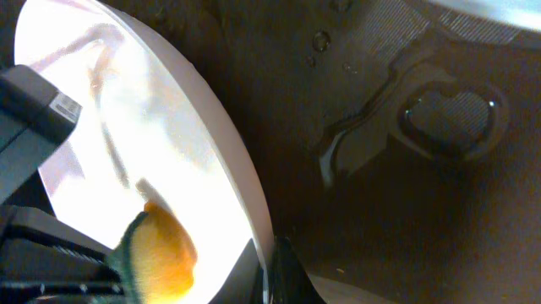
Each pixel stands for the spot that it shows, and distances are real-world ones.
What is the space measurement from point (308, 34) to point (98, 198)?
0.509 ft

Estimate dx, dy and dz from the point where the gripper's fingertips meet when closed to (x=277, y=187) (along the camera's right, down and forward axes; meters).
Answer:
(0.004, -0.022, 0.001)

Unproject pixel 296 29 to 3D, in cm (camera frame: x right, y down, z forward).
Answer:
(0.8, -3.4, 7.6)

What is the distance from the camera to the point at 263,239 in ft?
0.27

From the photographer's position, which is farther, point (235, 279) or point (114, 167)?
point (114, 167)

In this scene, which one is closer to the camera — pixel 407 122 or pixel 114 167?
pixel 407 122

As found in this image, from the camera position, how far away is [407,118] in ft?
0.21

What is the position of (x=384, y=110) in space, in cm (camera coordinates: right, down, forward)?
(2.9, -1.0, 6.8)

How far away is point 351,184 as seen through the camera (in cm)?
7.9

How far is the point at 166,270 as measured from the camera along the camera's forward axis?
0.13 m

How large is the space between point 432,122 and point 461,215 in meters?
0.02

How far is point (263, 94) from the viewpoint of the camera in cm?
8.9

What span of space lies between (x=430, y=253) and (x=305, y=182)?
0.126 feet

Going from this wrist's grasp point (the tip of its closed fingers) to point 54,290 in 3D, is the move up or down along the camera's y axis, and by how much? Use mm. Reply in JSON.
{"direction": "down", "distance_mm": 20}

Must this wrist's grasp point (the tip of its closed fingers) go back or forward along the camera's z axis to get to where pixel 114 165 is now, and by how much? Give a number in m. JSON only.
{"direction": "forward", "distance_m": 0.057}

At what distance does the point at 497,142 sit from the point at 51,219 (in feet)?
0.55

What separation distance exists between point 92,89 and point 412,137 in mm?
150

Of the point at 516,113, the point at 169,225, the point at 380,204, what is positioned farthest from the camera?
the point at 169,225

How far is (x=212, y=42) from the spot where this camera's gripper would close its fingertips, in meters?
0.07

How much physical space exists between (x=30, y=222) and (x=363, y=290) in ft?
0.45

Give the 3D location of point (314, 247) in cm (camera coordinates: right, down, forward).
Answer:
(1.6, 3.3, 9.3)

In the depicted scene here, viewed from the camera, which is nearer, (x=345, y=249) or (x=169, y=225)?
(x=345, y=249)

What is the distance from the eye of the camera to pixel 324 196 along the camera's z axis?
8.5 centimetres

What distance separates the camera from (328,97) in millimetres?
76

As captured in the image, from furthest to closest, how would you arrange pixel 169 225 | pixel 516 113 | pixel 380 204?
pixel 169 225 → pixel 380 204 → pixel 516 113

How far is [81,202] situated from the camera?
0.17 meters

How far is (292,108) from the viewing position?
0.274 ft
